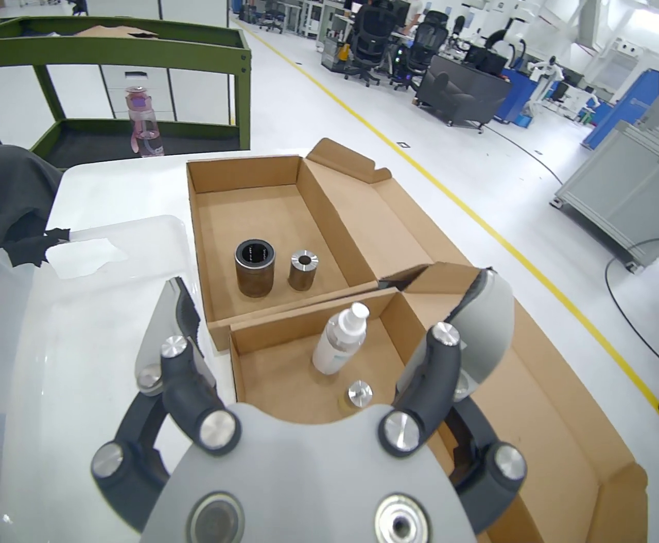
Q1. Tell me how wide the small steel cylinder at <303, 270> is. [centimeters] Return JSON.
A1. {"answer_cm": 3.7}

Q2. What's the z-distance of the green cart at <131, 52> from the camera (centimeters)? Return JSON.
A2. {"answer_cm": 49.7}

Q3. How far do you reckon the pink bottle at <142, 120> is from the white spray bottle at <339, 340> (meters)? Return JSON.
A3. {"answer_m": 0.912}

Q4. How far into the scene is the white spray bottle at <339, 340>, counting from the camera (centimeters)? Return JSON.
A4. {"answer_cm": 24.2}

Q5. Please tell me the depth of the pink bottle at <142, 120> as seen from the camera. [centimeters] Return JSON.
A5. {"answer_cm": 73.0}

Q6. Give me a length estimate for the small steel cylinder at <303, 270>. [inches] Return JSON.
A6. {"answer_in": 2.4}

